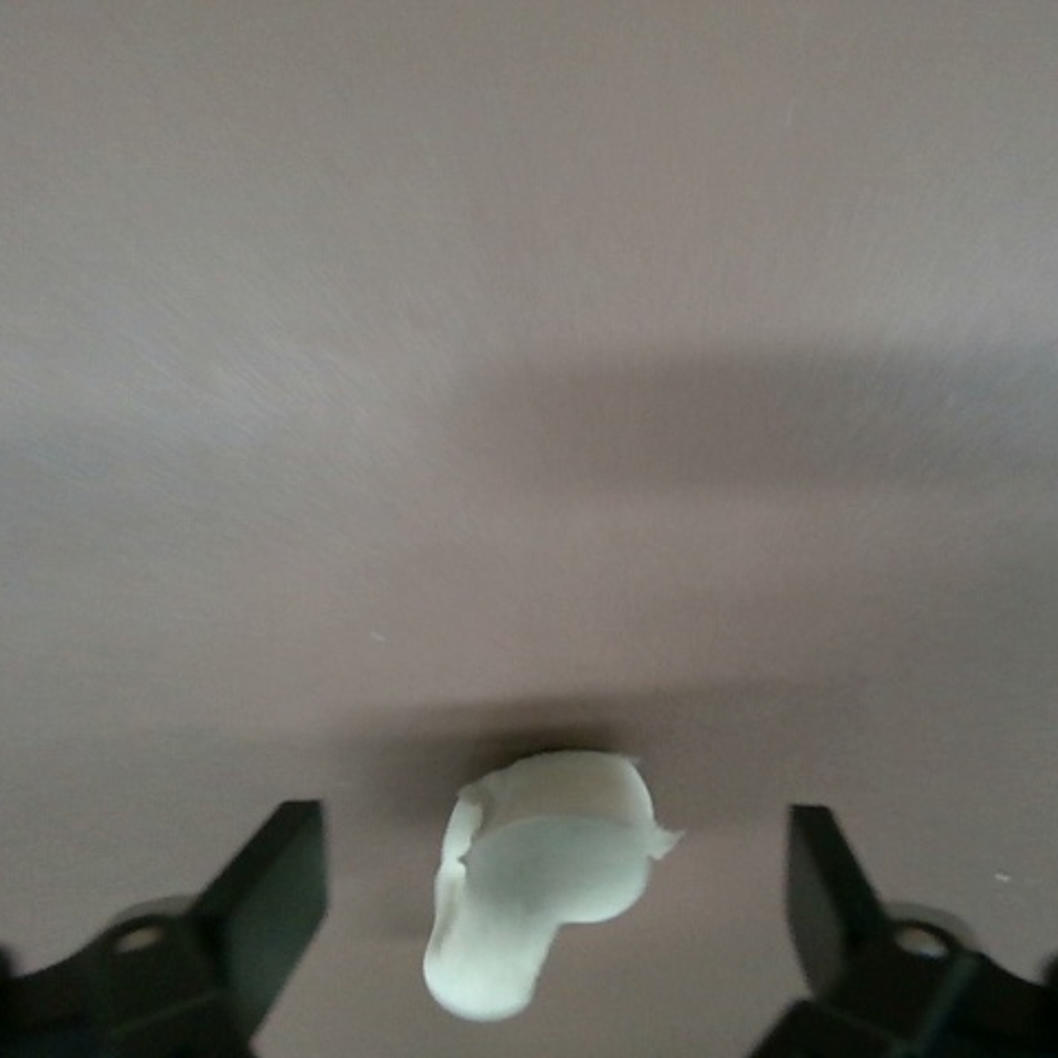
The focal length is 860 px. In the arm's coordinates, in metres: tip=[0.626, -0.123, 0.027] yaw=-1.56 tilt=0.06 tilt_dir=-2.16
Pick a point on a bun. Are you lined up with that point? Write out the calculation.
Bun: at (547, 884)
Spot straight below the gripper: (555, 856)
Offset right in the picture ~ -0.002 m
Offset up in the picture ~ -0.005 m
Picture right, in the arm's axes = (cos(yaw), sin(yaw)) = (cos(-1.56), sin(-1.56)) = (0.011, -1.000)
Picture up, in the arm's axes = (-sin(yaw), cos(yaw)) = (1.000, 0.011)
Move = offset right * picture right + offset up * picture up = -0.002 * (0.011, -1.000) + (-0.005) * (1.000, 0.011) = (-0.005, 0.002) m
Goal = tip + move = (0.626, -0.123) + (-0.005, 0.002) = (0.621, -0.121) m
Length of the move = sqrt((-0.005)**2 + 0.002**2) = 0.005 m
Lined up (within 0.02 m)? 0.005 < 0.02, so yes
